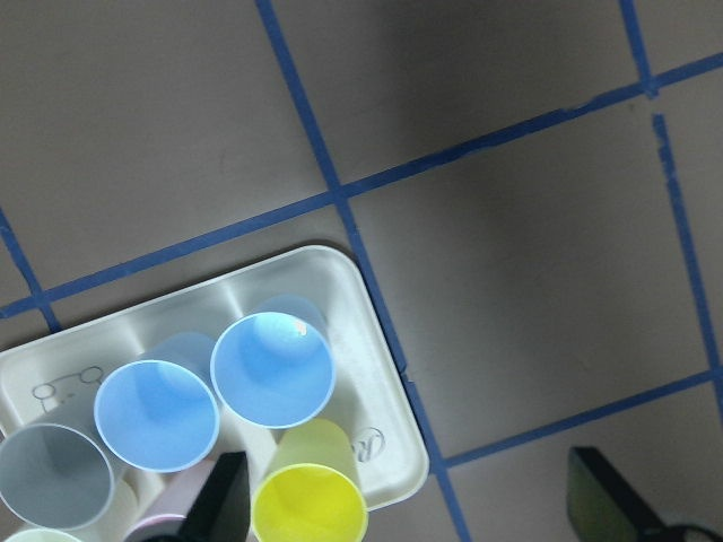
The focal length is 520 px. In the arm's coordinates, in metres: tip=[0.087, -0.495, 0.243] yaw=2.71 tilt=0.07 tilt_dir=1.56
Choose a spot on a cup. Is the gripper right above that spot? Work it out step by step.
Cup: pixel (272, 364)
Going straight down, the gripper lands at: (373, 290)
Gap right in the image ≈ -0.078 m
Gap up in the image ≈ -0.051 m
Image right, in the arm's axes = (cos(yaw), sin(yaw)) = (cos(2.71), sin(2.71)) = (-0.908, 0.418)
Image up, in the arm's axes = (-sin(yaw), cos(yaw)) = (-0.418, -0.908)
Move = gap right × image right + gap up × image up = -0.078 × (-0.908, 0.418) + (-0.051) × (-0.418, -0.908) = (0.092, 0.014) m
Target = tip + move = (0.087, -0.495) + (0.092, 0.014) = (0.179, -0.481) m
Length of the move = √(0.092² + 0.014²) = 0.093 m
Lined up (within 0.02 m)? 0.093 ≥ 0.02, so no
